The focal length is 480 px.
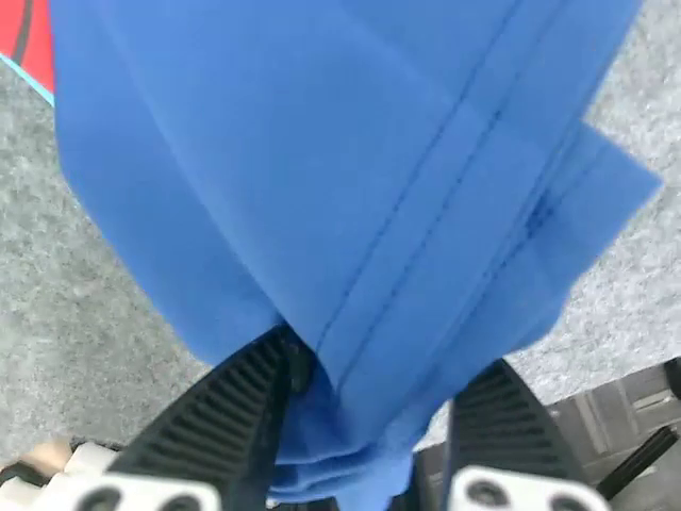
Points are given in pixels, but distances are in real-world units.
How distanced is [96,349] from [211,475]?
17.8cm

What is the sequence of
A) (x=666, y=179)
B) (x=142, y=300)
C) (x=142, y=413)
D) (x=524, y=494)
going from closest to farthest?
(x=524, y=494)
(x=666, y=179)
(x=142, y=300)
(x=142, y=413)

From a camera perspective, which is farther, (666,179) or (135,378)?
(135,378)

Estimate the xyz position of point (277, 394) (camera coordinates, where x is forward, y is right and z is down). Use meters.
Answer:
(0.107, -0.016, 0.031)

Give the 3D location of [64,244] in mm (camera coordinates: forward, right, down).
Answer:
(208, -124, -5)

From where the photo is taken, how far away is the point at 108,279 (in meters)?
0.21

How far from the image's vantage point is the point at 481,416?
0.09 metres

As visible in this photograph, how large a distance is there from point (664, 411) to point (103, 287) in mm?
1270

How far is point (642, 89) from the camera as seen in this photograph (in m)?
0.18

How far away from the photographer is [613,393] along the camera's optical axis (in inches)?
43.30

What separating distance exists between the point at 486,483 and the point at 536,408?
27 mm

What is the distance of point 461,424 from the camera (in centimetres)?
9.2

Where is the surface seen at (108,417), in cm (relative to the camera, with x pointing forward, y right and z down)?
(24.5, -12.3, 8.2)

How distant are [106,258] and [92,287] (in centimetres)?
1.8

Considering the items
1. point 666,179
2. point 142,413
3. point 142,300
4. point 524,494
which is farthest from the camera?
point 142,413

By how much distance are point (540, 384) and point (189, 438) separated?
19.4 cm

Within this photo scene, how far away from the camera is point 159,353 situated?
0.758 ft

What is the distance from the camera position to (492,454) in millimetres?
84

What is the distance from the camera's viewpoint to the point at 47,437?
24.9 centimetres

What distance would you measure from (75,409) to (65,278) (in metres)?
0.07

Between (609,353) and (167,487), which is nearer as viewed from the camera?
(167,487)

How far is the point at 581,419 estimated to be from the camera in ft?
3.70
